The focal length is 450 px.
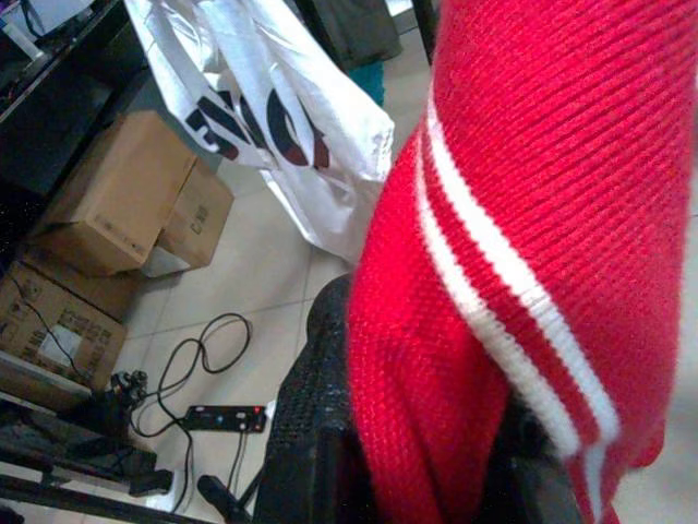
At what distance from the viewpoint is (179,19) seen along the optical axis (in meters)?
0.536

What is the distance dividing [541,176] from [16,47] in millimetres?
1284

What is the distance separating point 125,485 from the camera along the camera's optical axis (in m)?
0.932

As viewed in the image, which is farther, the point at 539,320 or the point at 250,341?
the point at 250,341

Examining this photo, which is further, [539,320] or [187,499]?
[187,499]

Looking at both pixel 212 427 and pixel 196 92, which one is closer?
pixel 196 92

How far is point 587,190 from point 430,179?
0.019m

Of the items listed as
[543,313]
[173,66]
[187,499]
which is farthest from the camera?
[187,499]

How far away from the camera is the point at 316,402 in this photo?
61 mm

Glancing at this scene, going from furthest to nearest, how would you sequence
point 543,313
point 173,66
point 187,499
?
point 187,499 → point 173,66 → point 543,313

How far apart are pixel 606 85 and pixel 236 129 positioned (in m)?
0.648

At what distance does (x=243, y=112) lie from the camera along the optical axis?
0.602 m

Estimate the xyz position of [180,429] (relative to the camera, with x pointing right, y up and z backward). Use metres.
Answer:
(-0.393, -0.380, -1.010)

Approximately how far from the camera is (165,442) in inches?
39.86

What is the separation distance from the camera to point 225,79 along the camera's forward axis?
1.894 feet

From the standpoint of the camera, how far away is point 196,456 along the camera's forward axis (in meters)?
0.968

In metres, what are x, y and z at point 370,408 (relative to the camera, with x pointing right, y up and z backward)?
(0.002, -0.018, -0.054)

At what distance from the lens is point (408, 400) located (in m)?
0.053

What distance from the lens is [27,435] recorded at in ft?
2.756

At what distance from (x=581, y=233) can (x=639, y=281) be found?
0.010 metres

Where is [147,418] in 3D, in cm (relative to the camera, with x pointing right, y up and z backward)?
(-49.3, -37.4, -106.2)

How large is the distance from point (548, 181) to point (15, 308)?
128.0 centimetres

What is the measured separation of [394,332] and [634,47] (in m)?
0.044
